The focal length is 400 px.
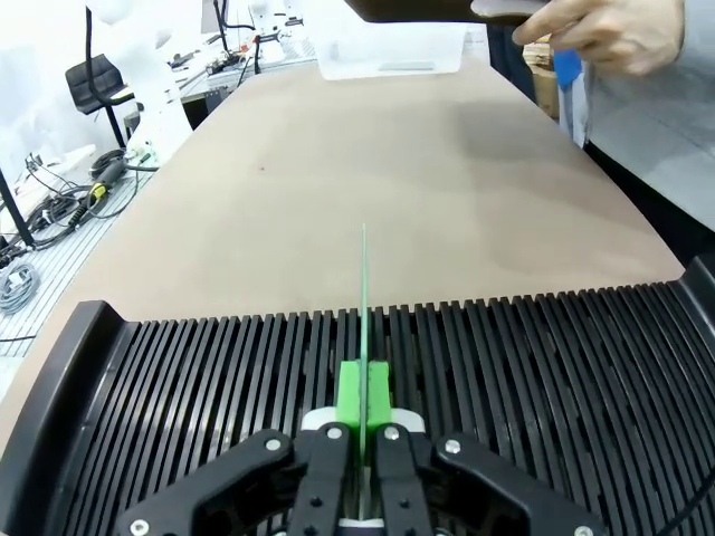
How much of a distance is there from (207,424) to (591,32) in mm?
356

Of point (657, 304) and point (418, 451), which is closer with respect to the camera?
point (418, 451)

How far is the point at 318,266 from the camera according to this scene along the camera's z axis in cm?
31.7

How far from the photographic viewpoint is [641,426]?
0.514 feet

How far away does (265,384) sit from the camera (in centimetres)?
21.1

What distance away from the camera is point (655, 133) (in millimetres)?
325

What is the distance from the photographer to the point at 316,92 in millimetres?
717

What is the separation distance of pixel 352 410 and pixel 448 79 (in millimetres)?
748

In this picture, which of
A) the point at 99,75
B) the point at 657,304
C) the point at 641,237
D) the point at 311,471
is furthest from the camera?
the point at 99,75

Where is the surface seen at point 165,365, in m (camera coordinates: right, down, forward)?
(-0.120, 0.055, 0.226)

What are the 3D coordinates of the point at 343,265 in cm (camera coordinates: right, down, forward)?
(-1.1, -1.0, 31.5)

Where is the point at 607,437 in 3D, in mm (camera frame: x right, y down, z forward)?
(122, 78, 157)

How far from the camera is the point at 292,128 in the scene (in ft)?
1.881

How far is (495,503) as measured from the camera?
0.081 m

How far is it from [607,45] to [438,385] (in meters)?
0.269

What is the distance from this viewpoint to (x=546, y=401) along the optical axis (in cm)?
18.3

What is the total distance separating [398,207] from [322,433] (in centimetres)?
29.1

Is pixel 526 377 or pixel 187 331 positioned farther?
pixel 187 331

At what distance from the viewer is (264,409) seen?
19.9 cm

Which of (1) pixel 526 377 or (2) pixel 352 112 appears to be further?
(2) pixel 352 112

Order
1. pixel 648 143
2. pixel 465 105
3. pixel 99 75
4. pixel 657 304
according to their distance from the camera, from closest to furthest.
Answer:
pixel 657 304 < pixel 648 143 < pixel 465 105 < pixel 99 75

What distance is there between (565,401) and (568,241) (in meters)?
0.172

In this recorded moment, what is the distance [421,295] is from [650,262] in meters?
0.201
